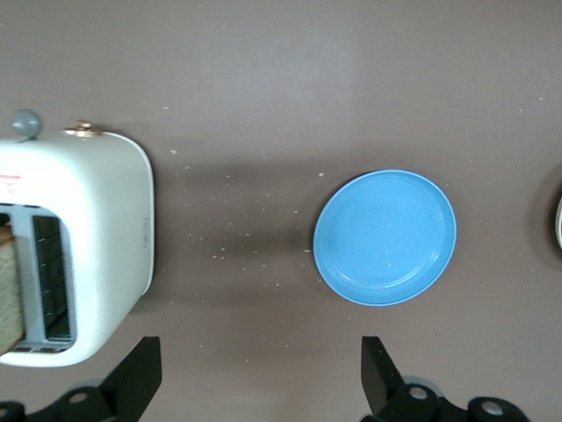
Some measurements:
(1) Want the blue plate seen at (385, 238) closer to the image centre? Push it from which side, left or right?
Solution: right
(2) Compared with panning right, does panning the camera left carry more or less chance of the toaster blocking the middle of the view?
Solution: more
(3) Which vertical line of a 3x3 composition grid lies closer to the toaster: right or left?
Solution: left
(4) Rotating the image by a half turn, which half holds the blue plate seen at (385, 238), right or left?
Solution: left
